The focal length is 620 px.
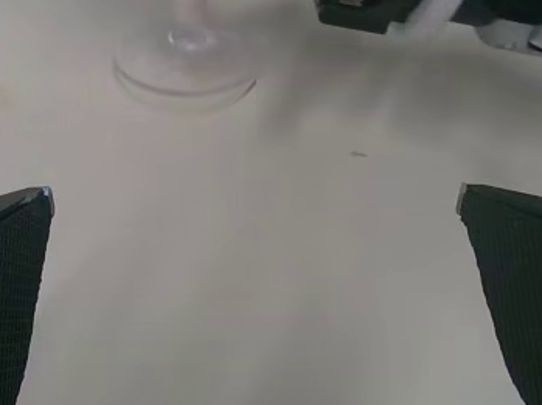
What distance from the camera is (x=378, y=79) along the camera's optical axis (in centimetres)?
28.6

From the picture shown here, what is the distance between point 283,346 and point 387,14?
123 mm

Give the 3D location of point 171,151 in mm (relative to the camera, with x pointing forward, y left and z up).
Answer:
(235, 39, 20)

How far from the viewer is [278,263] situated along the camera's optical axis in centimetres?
21.4

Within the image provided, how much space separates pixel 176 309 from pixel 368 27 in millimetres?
127

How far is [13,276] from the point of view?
3.22 inches

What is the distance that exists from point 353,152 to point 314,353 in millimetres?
90

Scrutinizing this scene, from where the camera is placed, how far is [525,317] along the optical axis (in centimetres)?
8.8

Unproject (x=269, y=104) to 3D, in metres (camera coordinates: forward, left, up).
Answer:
(0.262, 0.001, 0.042)

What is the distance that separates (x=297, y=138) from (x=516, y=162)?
9.2cm

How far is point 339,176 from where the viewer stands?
0.801 feet

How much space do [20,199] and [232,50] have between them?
0.664 ft

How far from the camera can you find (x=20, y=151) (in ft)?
0.72

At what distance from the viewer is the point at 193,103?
0.25 meters

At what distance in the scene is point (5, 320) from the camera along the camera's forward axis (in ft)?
0.26

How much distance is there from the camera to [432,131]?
26.9cm

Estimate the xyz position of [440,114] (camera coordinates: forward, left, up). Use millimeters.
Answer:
(277, -74, 39)

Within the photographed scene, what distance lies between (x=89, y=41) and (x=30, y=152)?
0.07 meters
